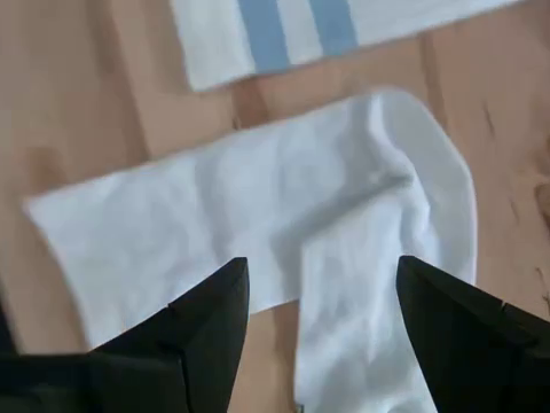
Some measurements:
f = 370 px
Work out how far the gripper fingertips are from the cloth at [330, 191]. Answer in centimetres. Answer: 6.2
